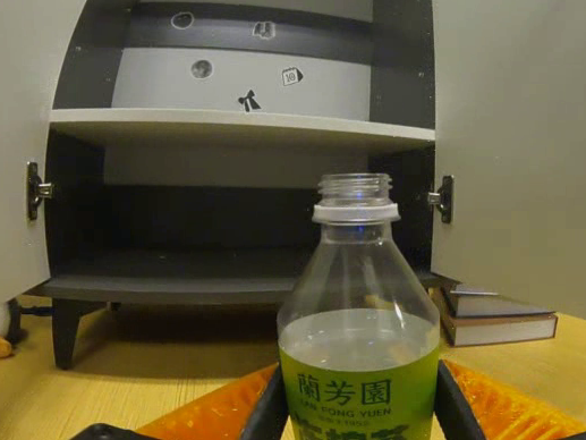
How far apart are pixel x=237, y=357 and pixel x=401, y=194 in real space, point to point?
34.1 centimetres.

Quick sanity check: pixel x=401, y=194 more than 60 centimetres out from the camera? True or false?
False.

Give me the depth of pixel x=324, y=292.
11.5 centimetres.

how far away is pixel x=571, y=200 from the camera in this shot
22.0 centimetres.

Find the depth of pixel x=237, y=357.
44.2 centimetres.

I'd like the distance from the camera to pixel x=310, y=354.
10.7 centimetres.

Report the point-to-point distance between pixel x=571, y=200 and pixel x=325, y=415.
25.3 centimetres.

